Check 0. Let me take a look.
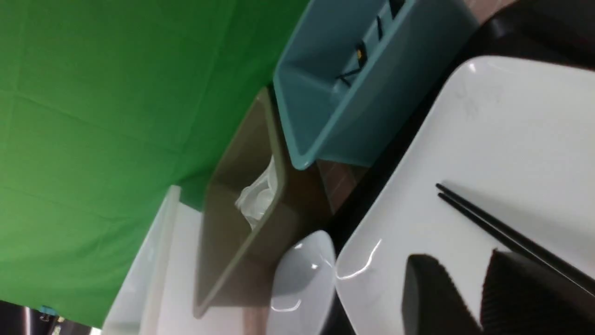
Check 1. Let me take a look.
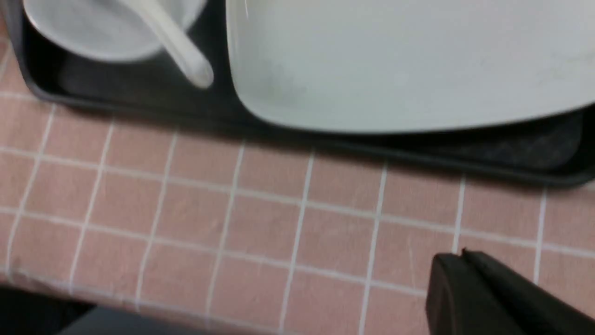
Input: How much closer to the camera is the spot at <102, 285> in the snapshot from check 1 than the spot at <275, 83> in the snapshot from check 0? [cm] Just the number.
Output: 28.1
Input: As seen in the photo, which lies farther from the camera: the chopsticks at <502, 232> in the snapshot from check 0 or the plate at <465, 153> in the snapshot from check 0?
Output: plate
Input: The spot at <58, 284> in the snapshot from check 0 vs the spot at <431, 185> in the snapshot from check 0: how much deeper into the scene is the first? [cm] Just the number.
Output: 50.3
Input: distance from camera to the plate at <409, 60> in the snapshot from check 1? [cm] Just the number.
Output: 28.8
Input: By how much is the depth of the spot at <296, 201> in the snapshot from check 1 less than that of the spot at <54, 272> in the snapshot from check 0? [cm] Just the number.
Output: 54.4
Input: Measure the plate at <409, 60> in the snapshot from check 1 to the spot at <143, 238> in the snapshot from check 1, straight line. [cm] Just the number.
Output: 22.0
